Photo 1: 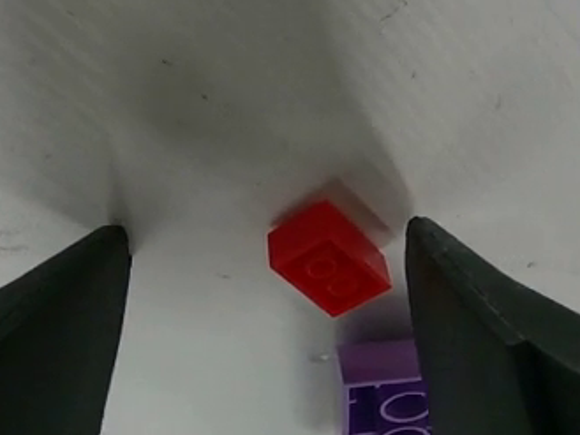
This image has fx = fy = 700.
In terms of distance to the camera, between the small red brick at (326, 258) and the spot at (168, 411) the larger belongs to the spot at (168, 411).
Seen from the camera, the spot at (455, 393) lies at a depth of 11.0 cm.
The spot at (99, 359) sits 13.1 cm from the camera.
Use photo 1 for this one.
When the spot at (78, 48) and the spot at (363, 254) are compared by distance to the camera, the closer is the spot at (78, 48).
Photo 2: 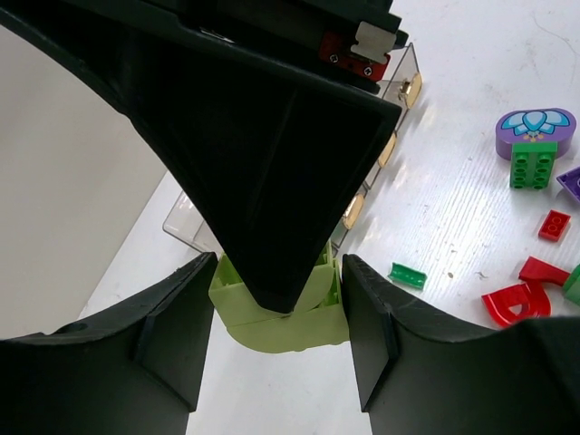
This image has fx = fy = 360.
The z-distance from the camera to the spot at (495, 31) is 42.3 cm.
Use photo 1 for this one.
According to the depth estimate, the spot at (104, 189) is 14.1 cm from the camera.
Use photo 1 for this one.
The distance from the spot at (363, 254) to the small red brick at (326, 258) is 0.9 cm.
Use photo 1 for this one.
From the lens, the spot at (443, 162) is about 14.4 cm away.
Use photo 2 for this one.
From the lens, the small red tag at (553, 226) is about 31.1 cm away.
